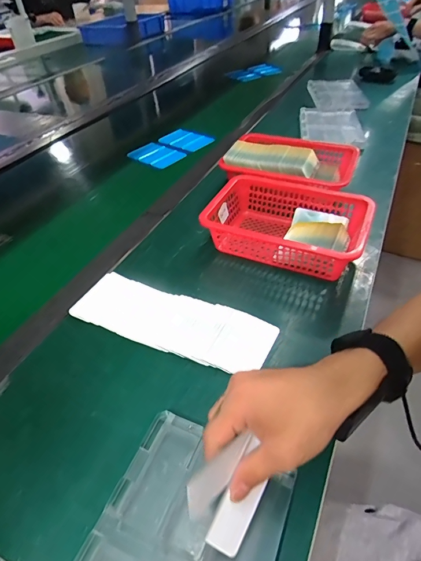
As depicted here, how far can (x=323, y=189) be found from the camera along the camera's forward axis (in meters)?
0.57

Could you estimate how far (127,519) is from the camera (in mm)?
292

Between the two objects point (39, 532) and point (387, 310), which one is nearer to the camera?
point (39, 532)

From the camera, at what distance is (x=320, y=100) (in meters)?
1.10

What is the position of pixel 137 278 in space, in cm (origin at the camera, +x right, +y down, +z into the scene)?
(-10.3, -0.3, 51.4)

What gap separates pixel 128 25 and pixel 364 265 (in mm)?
2146

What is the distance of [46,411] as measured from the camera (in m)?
0.37

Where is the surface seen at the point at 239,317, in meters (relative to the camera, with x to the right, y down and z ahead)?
(0.037, 0.047, 0.456)

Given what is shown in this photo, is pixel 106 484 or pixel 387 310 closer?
pixel 106 484

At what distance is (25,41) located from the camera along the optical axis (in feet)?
6.57

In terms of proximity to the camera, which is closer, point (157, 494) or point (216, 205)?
point (157, 494)

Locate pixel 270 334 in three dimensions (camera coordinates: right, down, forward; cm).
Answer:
(7.4, 6.6, 44.1)

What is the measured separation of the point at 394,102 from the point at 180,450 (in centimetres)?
121.2

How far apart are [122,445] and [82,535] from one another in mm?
74

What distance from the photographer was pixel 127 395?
38.4cm

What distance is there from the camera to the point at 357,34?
1.84 meters

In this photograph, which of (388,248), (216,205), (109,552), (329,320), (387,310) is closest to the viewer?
(109,552)

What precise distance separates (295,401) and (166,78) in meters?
1.76

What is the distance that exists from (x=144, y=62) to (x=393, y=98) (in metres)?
1.48

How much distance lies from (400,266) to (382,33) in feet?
3.67

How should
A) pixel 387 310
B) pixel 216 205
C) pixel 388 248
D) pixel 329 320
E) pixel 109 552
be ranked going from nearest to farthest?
1. pixel 109 552
2. pixel 329 320
3. pixel 216 205
4. pixel 387 310
5. pixel 388 248

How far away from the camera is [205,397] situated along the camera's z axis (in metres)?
0.38

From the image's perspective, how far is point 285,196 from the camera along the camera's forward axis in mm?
588
